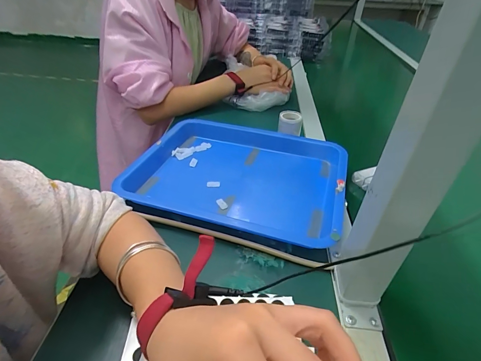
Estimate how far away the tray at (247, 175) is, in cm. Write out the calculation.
Edge pixels: (115, 178), (343, 224)
True span: about 38.8 cm
Span in the image = sqrt((343 - 115)^2 + (224 - 178)^2) = 233 px
Focal length: about 300 px
Depth = focal length * true span / span in the image = 300 * 38.8 / 233 = 50.0 cm
